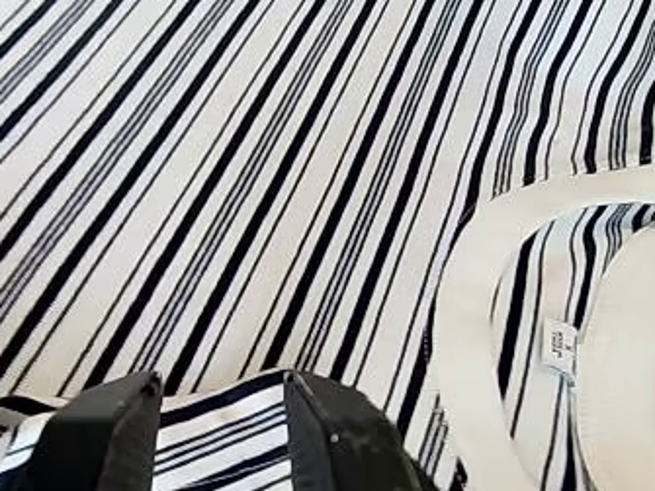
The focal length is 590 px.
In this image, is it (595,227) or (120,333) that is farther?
(595,227)

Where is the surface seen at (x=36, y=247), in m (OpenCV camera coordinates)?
(-0.082, 0.000, 0.160)

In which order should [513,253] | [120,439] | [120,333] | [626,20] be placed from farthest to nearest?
1. [626,20]
2. [513,253]
3. [120,333]
4. [120,439]

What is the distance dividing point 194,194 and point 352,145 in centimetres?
6.2

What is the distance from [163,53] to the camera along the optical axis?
220 millimetres

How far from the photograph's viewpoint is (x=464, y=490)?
155mm

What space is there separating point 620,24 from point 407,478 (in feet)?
0.951

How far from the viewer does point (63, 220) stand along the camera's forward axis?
16.8 centimetres

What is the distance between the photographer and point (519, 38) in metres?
0.285

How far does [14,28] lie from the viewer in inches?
8.04

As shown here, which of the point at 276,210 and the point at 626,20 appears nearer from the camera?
the point at 276,210

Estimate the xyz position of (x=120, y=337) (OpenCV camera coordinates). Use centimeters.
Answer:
(-5.6, 2.4, 15.3)

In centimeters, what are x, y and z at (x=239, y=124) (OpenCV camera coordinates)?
(-3.1, -4.1, 21.2)

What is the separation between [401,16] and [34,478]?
24.9 cm

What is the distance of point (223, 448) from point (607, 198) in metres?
0.164

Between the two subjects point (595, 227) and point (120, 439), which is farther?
point (595, 227)

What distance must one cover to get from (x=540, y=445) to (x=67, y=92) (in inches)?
7.15

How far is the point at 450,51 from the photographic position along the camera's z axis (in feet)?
0.879

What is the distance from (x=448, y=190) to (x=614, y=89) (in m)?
0.101

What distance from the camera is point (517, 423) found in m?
0.174

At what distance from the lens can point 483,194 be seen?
0.741ft

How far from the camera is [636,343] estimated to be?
0.677ft

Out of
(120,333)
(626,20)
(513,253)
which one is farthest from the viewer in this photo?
(626,20)
